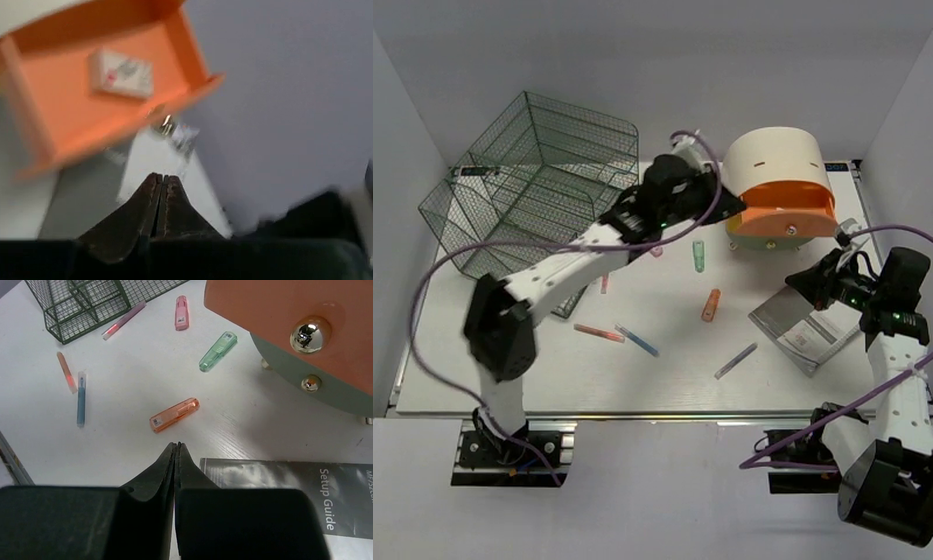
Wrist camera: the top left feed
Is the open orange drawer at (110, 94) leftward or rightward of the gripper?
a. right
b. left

b

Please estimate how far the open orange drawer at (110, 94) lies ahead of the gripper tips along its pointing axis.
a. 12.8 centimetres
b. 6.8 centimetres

a

